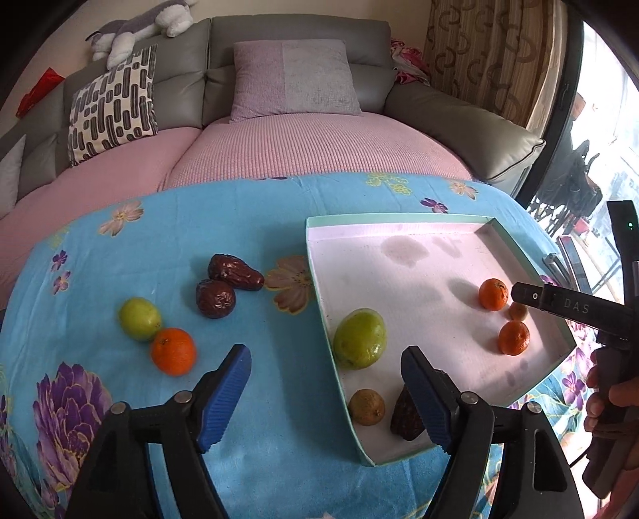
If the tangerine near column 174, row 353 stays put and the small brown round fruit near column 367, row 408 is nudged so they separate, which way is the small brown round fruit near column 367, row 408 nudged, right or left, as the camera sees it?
Right.
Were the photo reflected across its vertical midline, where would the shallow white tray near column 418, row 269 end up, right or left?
Left.
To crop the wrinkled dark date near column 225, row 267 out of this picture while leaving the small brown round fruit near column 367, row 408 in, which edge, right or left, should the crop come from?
Left.
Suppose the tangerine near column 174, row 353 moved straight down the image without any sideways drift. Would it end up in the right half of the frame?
No.
